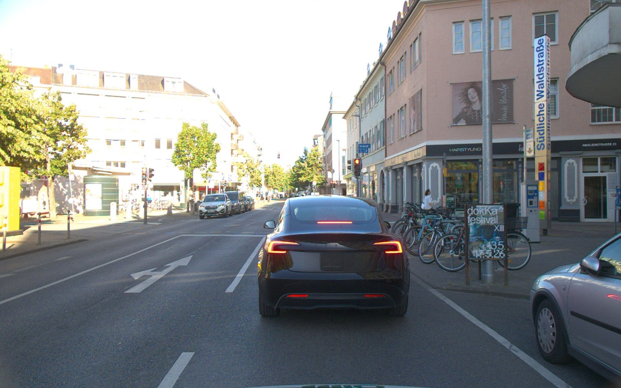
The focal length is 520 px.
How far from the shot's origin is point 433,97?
27339mm

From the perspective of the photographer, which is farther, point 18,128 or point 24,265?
point 18,128

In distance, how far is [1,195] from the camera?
1894cm

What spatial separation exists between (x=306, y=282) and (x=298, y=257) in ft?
0.91

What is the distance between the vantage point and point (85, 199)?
36.4 m

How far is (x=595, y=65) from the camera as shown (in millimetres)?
9746

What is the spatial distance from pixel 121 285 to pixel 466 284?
18.6 feet

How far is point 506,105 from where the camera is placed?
2619 cm

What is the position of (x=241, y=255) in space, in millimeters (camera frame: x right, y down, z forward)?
(-1805, 1501, 12777)

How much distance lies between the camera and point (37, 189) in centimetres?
3803

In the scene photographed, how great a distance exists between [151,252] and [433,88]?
1826cm

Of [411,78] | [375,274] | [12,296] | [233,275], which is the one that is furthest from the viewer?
[411,78]

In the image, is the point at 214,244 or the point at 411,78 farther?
the point at 411,78

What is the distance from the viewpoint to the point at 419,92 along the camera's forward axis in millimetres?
28934

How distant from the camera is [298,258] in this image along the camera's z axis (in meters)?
5.73

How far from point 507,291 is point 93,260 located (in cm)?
950

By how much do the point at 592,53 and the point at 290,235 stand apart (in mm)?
7150

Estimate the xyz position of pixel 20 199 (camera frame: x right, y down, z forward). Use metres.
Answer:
(-11.18, 0.32, 19.76)

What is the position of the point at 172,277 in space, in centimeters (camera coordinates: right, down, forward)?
(-258, 148, 943)

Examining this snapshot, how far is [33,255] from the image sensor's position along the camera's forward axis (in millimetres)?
14511

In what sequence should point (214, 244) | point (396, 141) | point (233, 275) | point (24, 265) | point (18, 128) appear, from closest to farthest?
1. point (233, 275)
2. point (24, 265)
3. point (214, 244)
4. point (18, 128)
5. point (396, 141)

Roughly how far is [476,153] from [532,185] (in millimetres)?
12172
